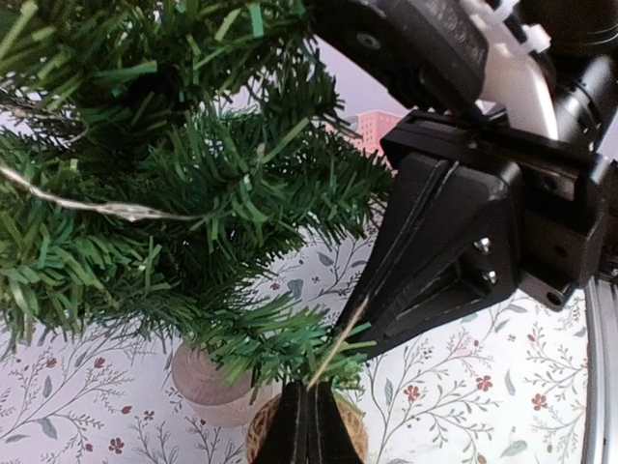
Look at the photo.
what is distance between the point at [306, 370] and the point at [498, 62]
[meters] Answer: Around 0.122 m
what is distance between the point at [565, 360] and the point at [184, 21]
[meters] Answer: Around 0.413 m
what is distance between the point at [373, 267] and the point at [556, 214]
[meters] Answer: Around 0.070 m
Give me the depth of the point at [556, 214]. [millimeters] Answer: Around 91 mm
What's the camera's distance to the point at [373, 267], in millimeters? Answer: Around 117 mm
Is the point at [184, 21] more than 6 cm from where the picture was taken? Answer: Yes
